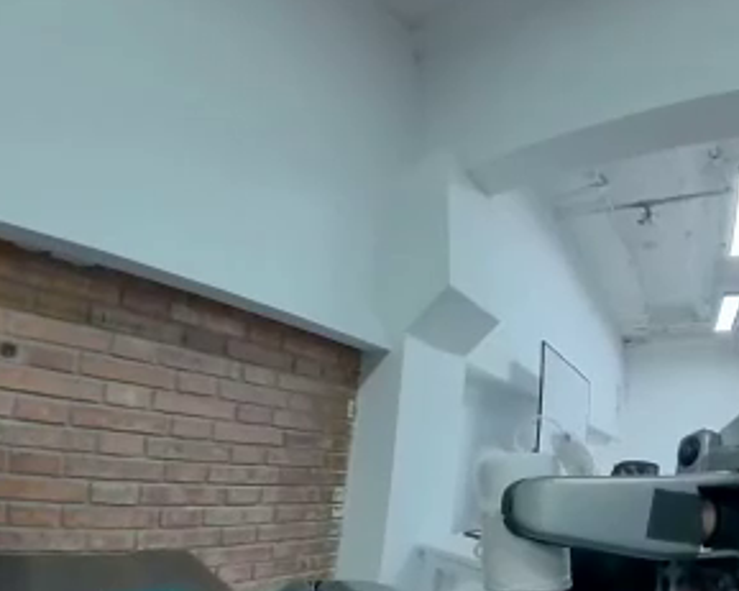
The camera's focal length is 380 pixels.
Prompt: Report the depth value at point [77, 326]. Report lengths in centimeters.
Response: The camera is 72.6 centimeters from point [77, 326].

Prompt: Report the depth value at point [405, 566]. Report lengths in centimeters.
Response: The camera is 110.9 centimeters from point [405, 566].

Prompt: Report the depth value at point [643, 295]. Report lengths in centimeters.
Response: The camera is 448.4 centimeters from point [643, 295].

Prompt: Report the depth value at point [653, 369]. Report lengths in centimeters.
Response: The camera is 508.3 centimeters from point [653, 369].

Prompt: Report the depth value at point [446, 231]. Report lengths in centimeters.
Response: The camera is 136.6 centimeters from point [446, 231].

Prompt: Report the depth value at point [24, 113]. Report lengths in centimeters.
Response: The camera is 61.2 centimeters from point [24, 113].

